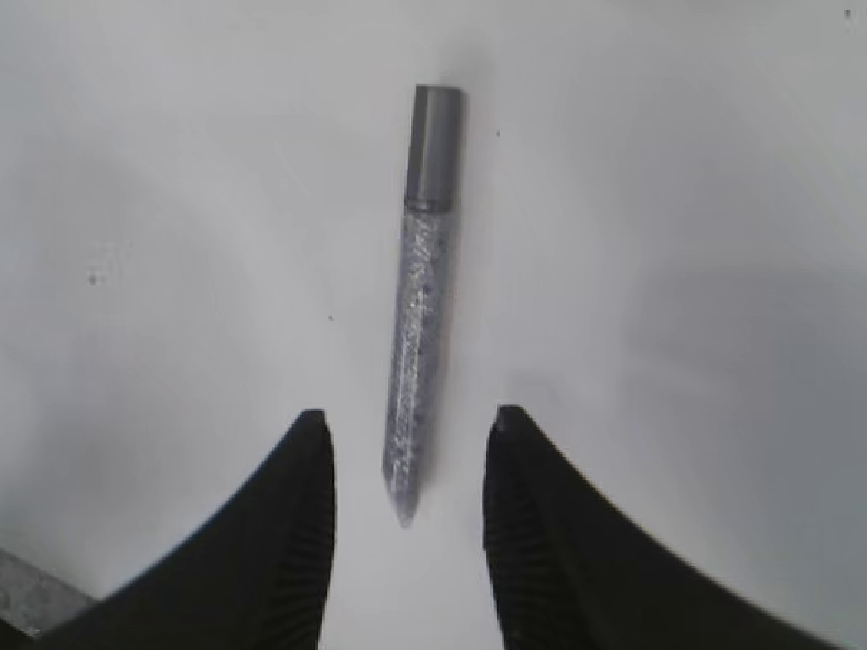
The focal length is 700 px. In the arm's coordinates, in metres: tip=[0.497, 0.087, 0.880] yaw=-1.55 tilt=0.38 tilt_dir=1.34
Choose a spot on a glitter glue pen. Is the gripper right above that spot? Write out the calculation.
Glitter glue pen: at (420, 308)
Where the gripper would land: (511, 273)
Gap right in the image ≈ -0.023 m
Gap up in the image ≈ -0.009 m
Image right, in the arm's axes = (cos(yaw), sin(yaw)) = (cos(-1.55), sin(-1.55)) = (0.021, -1.000)
Image up, in the arm's axes = (-sin(yaw), cos(yaw)) = (1.000, 0.021)
Move = gap right * image right + gap up * image up = -0.023 * (0.021, -1.000) + (-0.009) * (1.000, 0.021) = (-0.009, 0.023) m
Goal = tip + move = (0.497, 0.087) + (-0.009, 0.023) = (0.488, 0.110) m
Distance to move = sqrt((-0.009)^2 + 0.023^2) = 0.025 m
Lined up (within 0.02 m)? 0.025 >= 0.02, so no
